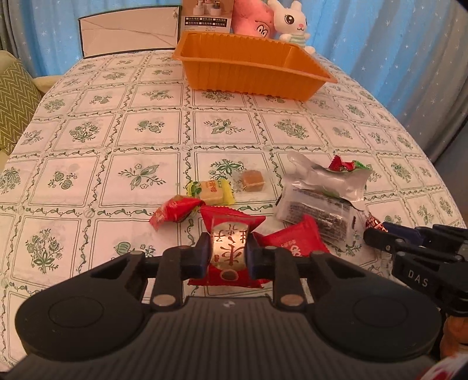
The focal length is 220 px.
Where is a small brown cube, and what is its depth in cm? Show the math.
Location: (252, 178)
Opposite edges: (242, 181), (264, 180)
Apparent size = √((264 − 242)² + (181 − 180)²) = 22 px
Real size ≈ 2.4 cm
Depth = focal length × real size / apparent size = 220 × 2.4 / 22 = 24.0 cm
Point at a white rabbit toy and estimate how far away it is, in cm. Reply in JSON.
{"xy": [290, 21], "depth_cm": 45.3}
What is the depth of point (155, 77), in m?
0.362
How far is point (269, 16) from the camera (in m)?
0.474
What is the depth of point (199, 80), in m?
0.321
